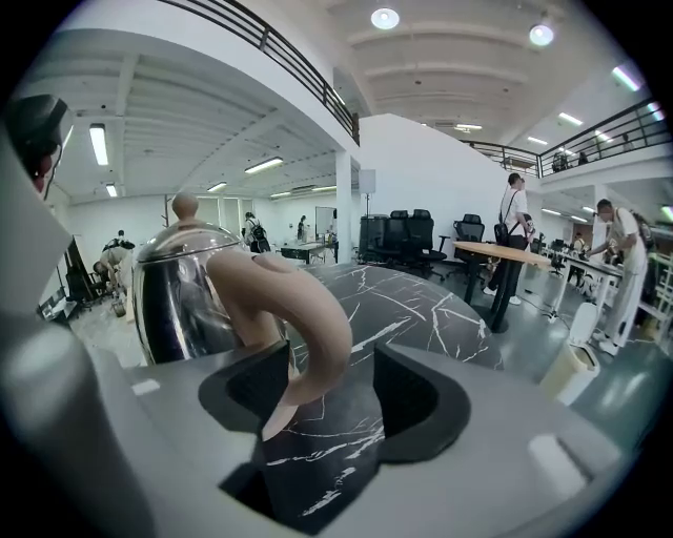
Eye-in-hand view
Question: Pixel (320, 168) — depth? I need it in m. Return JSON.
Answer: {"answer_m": 4.434}

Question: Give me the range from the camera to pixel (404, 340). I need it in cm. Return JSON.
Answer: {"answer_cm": 25.4}

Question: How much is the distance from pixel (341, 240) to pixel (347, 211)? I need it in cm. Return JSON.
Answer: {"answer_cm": 59.5}

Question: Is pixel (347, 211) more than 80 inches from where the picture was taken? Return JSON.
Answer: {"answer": true}

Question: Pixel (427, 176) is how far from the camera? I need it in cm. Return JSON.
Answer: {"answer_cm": 302.5}

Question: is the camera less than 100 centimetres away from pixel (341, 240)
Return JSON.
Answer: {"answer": false}

